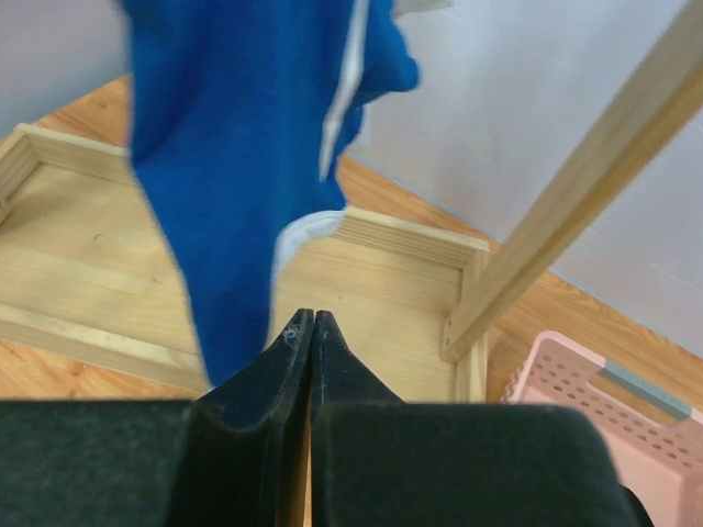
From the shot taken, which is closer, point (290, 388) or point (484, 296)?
point (290, 388)

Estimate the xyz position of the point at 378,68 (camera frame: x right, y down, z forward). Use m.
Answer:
(0.011, -0.077, 0.186)

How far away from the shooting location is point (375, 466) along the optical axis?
3.1 centimetres

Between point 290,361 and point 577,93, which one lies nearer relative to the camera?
point 290,361

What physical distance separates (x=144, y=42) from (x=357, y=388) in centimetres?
8.6

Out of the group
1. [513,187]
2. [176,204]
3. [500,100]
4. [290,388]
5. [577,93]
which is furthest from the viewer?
[513,187]

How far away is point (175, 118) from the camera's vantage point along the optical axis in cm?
11.5

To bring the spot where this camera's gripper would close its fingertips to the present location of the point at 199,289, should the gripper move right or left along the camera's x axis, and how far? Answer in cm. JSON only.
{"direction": "left", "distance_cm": 3.0}

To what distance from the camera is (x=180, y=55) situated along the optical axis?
105 millimetres

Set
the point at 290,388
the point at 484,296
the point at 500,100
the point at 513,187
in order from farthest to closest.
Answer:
the point at 513,187 → the point at 500,100 → the point at 484,296 → the point at 290,388

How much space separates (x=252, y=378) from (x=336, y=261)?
464 mm

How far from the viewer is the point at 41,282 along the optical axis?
0.474 meters

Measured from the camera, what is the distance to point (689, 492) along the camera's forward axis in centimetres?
45.9

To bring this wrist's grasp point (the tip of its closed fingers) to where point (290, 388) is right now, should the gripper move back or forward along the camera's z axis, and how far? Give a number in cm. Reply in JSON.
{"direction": "back", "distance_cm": 6.4}

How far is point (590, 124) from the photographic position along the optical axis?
18.36 inches

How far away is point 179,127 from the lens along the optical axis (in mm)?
116

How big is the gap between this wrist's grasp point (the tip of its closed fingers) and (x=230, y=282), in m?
0.032

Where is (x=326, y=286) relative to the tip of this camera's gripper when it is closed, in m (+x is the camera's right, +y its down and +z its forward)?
(-0.017, 0.006, 0.383)

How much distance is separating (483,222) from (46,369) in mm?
517

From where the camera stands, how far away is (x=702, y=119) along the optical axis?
414mm

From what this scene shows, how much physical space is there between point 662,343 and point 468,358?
10.93 inches

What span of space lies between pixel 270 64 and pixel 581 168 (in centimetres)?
23.1

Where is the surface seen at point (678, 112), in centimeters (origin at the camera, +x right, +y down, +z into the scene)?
(15.1, -7.0, 22.1)

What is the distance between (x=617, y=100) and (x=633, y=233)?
11.94 inches

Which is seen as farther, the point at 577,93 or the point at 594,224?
the point at 594,224

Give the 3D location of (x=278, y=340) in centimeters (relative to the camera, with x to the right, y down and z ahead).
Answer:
(-1.8, 1.9, 11.3)

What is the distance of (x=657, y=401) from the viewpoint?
431 millimetres
